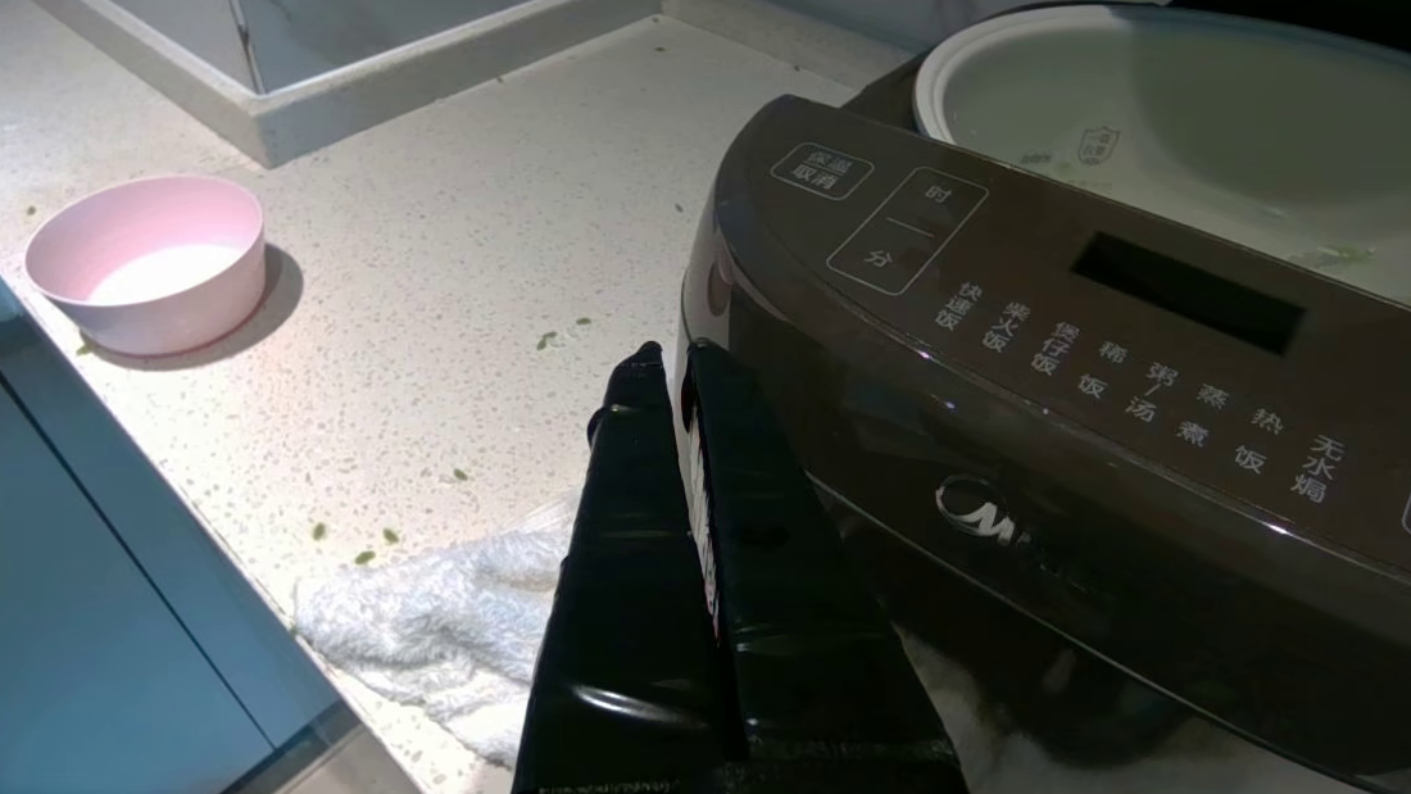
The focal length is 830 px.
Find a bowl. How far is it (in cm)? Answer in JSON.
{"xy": [149, 252], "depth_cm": 48.5}
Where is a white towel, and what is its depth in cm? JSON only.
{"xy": [422, 624], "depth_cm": 30.2}
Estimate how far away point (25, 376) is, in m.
0.551
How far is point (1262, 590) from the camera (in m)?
0.137
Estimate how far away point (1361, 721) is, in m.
0.139
